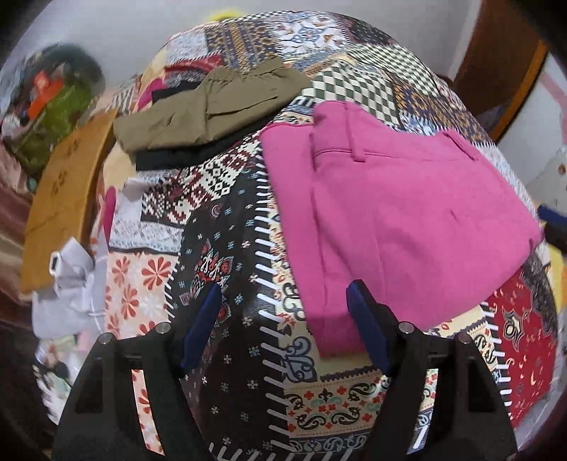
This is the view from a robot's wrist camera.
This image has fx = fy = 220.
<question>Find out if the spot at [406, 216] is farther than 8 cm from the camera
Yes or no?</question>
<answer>yes</answer>
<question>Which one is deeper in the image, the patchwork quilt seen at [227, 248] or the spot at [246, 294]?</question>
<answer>the patchwork quilt seen at [227, 248]</answer>
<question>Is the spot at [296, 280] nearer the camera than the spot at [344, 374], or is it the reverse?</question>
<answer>the spot at [344, 374]</answer>
